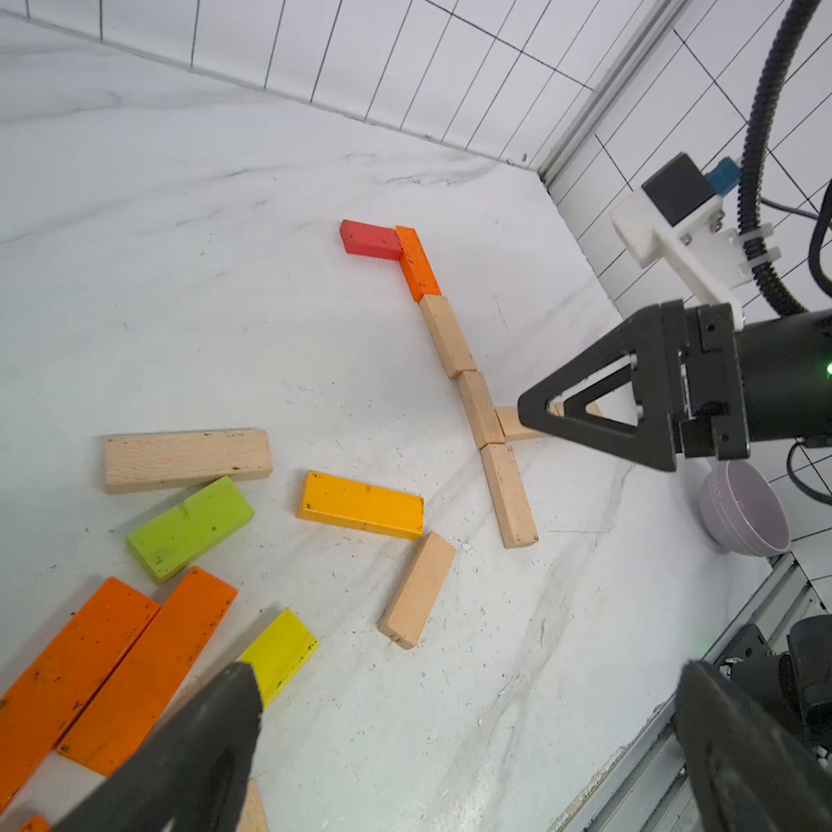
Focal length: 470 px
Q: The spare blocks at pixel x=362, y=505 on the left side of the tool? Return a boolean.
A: true
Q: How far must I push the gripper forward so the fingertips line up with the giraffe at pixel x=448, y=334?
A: about 391 millimetres
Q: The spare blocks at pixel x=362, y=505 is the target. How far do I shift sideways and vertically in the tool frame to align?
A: 66 millimetres left / 114 millimetres down
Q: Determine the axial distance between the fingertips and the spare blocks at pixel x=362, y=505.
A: about 207 millimetres
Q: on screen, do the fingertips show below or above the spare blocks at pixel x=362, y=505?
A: below
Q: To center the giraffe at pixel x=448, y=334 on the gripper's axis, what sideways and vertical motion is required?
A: 6 millimetres left / 54 millimetres down
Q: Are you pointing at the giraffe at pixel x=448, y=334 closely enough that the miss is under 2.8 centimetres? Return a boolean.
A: false
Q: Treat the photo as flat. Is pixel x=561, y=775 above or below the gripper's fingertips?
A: below
